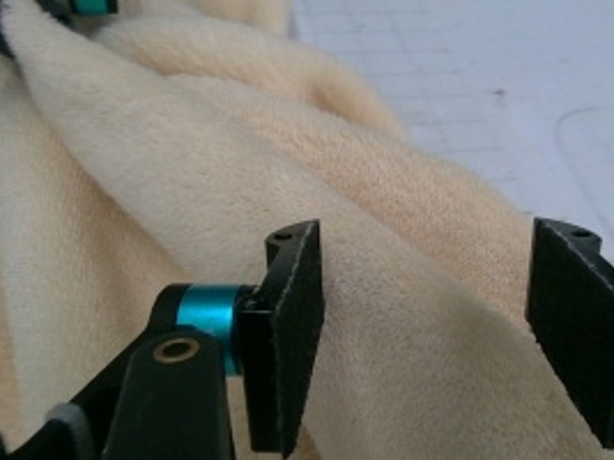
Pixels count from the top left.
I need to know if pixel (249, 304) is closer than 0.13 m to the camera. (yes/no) yes
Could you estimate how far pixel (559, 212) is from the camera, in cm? Approximately 20.3 cm.
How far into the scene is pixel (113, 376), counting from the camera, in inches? I'd say 2.8 in.
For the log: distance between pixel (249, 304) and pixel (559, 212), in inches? Estimated: 6.9 in.
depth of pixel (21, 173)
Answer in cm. Maybe 14.9 cm.
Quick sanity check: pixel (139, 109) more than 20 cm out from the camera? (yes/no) no
